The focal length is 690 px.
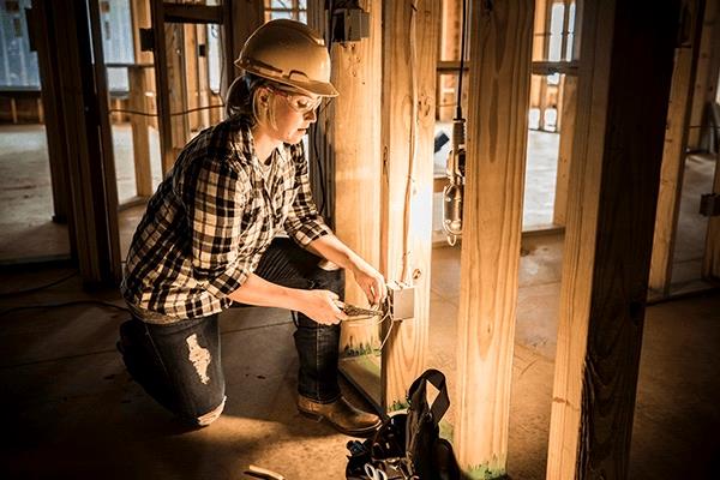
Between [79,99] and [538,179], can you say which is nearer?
[79,99]

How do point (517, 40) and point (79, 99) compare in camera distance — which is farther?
point (79, 99)

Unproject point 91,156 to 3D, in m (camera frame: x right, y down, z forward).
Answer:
(-1.25, -0.39, 3.21)

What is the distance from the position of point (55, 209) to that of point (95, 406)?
107 inches

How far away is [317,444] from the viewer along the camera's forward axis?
2037mm

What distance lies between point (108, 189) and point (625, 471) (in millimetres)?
2682

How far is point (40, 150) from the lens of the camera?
8.00m

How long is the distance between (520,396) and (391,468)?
2.52ft

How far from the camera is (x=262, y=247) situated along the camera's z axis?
6.67ft

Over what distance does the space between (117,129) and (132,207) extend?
589 centimetres

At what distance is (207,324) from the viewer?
2.05 meters

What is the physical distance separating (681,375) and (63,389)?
2177 millimetres

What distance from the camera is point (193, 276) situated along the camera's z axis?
1860 mm

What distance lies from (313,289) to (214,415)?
1.67ft

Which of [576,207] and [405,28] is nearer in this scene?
[576,207]

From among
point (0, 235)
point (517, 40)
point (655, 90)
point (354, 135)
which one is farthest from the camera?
point (0, 235)

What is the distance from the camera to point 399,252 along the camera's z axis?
2027mm

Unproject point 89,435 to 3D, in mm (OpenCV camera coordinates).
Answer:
(-821, 592, 2084)

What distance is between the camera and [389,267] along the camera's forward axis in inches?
80.1

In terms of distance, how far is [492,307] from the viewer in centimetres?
164

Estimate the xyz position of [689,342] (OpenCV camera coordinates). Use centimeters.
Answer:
(131, 41, 274)

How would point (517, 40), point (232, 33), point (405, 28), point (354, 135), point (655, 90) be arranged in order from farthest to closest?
point (232, 33) → point (354, 135) → point (405, 28) → point (517, 40) → point (655, 90)

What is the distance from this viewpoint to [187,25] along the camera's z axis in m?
6.84
